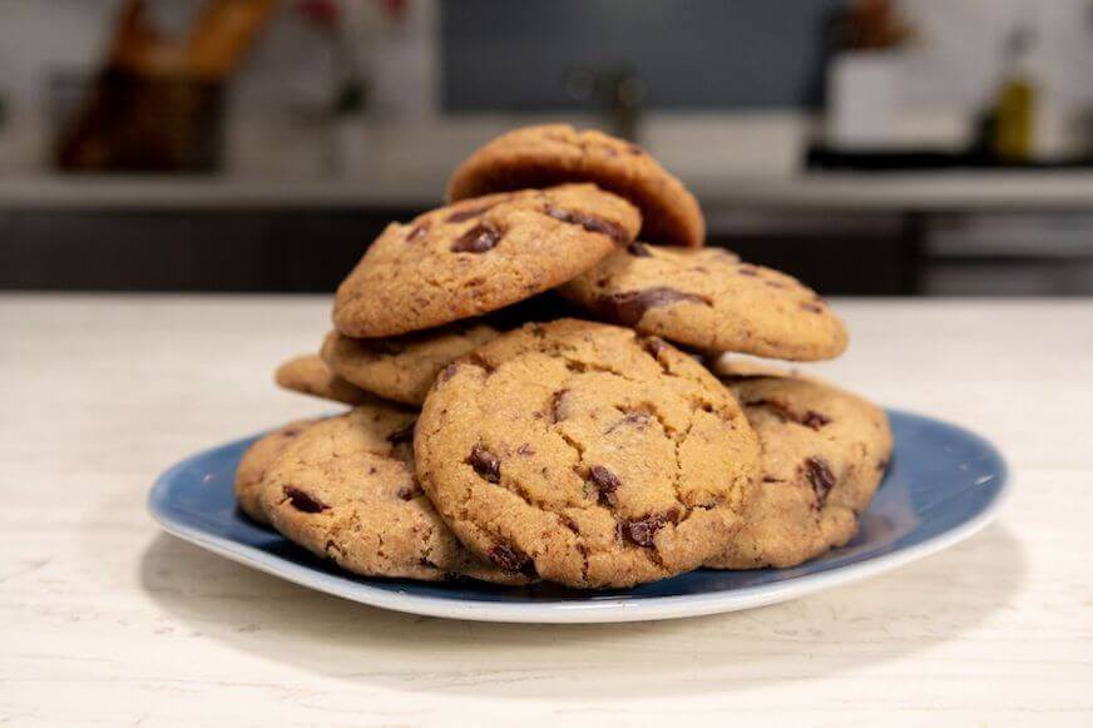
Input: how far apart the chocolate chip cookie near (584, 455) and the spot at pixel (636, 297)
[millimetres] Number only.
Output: 54
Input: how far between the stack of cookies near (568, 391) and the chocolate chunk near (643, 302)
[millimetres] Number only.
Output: 36
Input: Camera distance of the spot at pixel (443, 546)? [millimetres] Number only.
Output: 388
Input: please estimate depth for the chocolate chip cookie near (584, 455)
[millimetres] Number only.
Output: 388
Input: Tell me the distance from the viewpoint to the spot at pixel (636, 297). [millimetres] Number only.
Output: 425
